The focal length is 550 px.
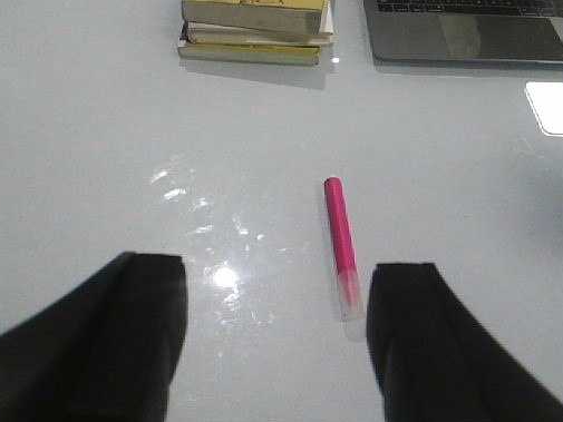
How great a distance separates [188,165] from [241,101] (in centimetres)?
9.9

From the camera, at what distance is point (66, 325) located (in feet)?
0.281

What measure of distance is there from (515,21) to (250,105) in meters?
0.344

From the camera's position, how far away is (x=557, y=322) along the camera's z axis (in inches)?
16.34

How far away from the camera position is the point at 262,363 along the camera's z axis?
38.7 centimetres

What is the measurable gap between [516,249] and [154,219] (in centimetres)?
29.9

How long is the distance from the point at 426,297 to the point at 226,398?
29.8 cm

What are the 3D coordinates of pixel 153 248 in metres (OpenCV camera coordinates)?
(-0.102, 0.030, 0.439)

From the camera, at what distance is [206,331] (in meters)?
0.399

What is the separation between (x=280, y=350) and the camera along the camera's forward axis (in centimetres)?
39.3

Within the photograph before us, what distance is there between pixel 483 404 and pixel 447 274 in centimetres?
37.5

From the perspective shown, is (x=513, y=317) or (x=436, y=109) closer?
(x=513, y=317)

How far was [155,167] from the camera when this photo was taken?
0.490m

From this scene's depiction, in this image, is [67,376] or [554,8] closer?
[67,376]

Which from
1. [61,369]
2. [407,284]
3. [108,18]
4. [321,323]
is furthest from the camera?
[108,18]

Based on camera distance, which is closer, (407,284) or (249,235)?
(407,284)

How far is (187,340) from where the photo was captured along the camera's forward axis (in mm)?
394

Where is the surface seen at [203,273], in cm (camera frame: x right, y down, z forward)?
(-6.0, 4.8, 42.8)

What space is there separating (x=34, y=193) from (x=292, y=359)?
25.9cm

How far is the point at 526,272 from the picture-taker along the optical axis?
440mm

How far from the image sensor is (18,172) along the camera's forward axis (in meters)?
0.480

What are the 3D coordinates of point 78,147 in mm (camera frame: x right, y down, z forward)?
(-185, -58, 500)

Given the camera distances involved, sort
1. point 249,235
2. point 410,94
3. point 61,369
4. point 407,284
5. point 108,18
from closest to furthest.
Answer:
point 61,369
point 407,284
point 249,235
point 410,94
point 108,18
